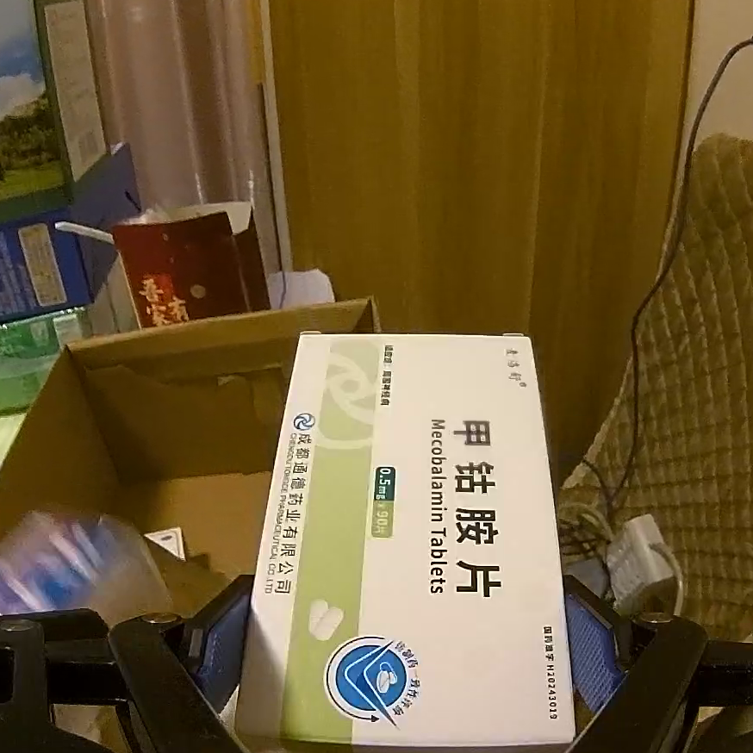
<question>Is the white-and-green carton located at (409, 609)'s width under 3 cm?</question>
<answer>no</answer>
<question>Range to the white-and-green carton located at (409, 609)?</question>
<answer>approx. 12.6 cm</answer>
